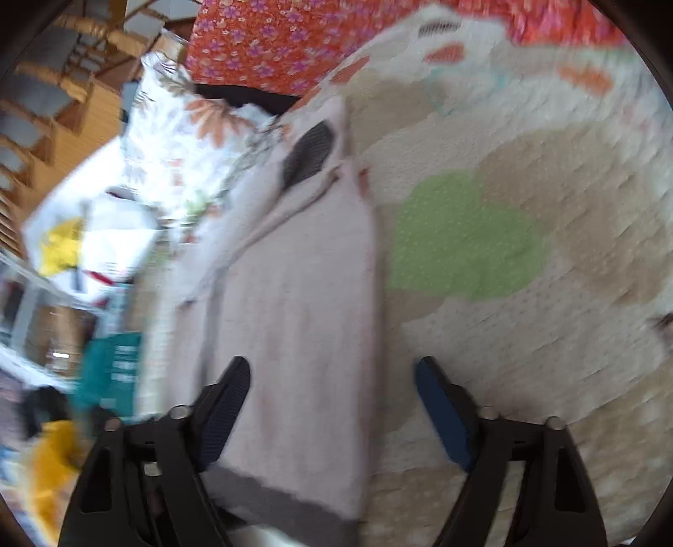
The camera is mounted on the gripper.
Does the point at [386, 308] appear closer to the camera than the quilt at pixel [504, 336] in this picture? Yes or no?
no
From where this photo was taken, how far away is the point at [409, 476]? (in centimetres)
Somewhere near 9.8 cm.
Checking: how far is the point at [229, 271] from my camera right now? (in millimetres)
It's roughly 299 mm from the lens.
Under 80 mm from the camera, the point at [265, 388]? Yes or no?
no
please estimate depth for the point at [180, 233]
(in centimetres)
61.0 cm.
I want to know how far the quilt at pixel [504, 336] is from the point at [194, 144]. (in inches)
Roughly 24.2 in in a straight line.
